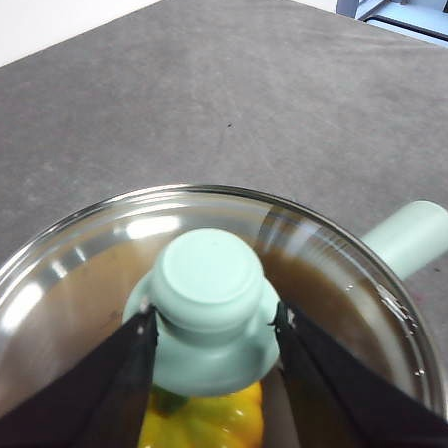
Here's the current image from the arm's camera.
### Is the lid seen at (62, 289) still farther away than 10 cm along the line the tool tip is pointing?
No

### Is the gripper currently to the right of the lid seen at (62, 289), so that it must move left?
Yes

